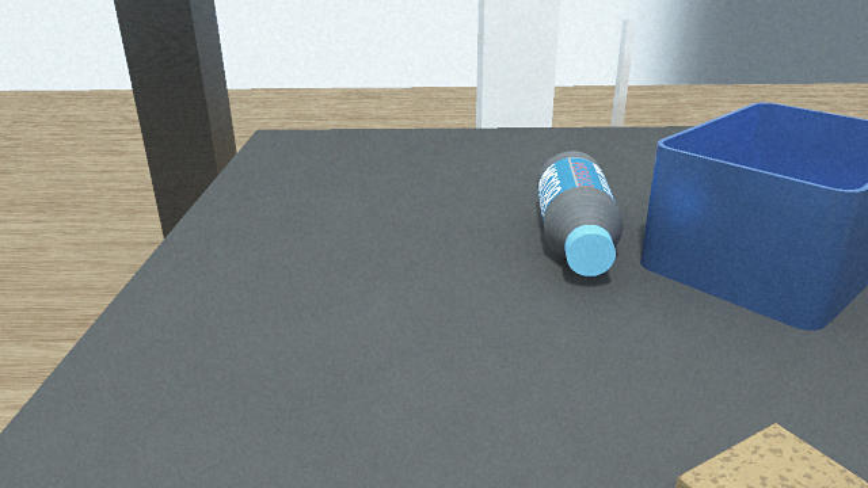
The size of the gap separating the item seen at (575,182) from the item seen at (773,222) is 1.5 cm.
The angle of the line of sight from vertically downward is 64°.
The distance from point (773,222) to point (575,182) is 12.8 cm.
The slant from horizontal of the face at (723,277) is 90°.
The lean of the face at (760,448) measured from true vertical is 90°.
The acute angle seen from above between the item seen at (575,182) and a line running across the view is 85°.
